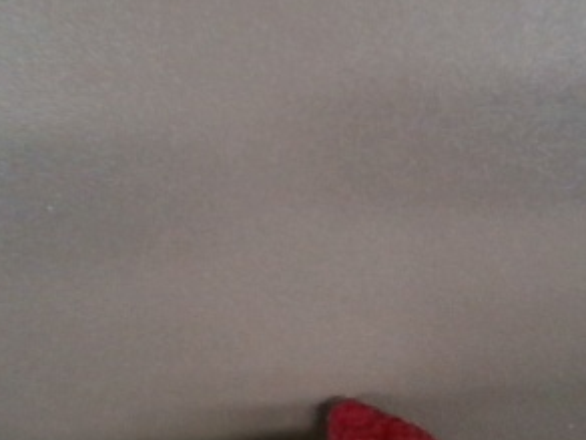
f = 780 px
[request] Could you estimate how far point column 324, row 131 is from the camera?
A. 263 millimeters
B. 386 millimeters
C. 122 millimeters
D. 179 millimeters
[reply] D
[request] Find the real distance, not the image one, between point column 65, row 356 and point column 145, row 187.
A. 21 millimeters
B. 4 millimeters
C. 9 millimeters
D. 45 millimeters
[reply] D
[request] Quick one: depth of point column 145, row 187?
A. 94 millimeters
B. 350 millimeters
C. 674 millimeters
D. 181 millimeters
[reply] D
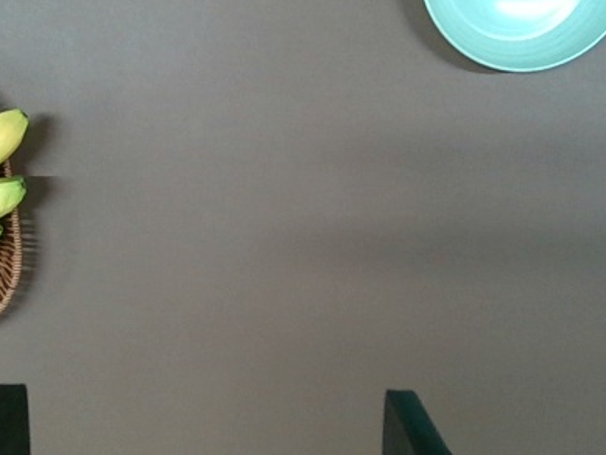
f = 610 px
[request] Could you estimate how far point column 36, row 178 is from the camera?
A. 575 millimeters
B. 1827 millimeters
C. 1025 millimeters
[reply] A
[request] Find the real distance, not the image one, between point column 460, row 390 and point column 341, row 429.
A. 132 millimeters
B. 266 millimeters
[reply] A
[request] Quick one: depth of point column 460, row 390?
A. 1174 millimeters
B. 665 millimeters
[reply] B
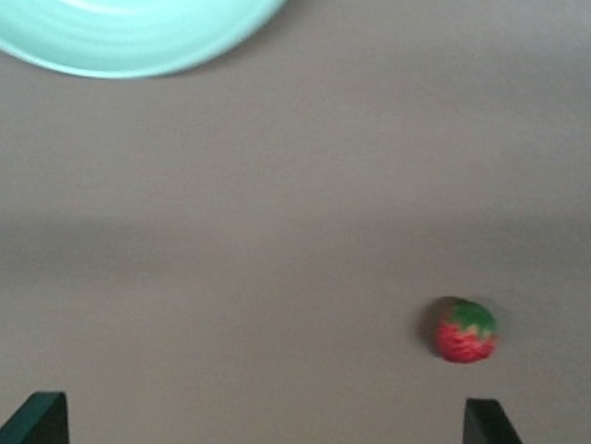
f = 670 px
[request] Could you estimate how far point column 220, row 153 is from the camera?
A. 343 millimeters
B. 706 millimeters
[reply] A
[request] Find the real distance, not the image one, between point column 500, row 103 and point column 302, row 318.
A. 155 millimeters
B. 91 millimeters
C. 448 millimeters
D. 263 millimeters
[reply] A
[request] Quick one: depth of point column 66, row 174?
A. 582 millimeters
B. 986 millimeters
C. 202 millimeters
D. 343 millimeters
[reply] D
